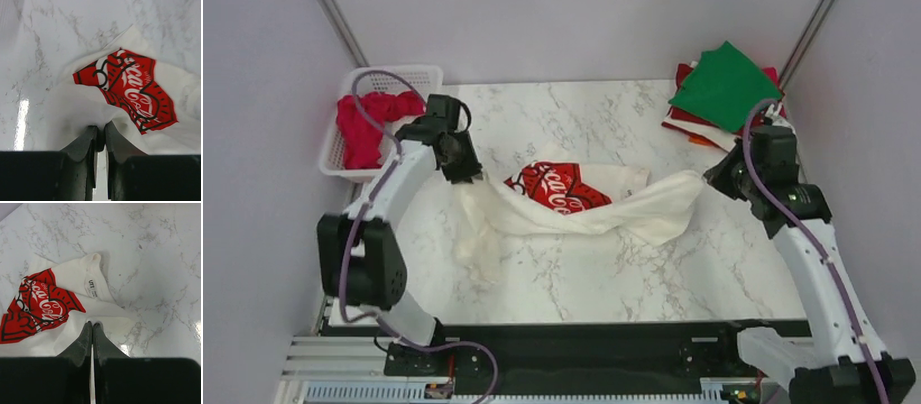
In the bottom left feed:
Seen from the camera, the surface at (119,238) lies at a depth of 0.413 m.
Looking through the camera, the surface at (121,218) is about 0.413 m away.
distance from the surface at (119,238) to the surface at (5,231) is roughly 0.503 m
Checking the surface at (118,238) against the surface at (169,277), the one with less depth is the surface at (169,277).
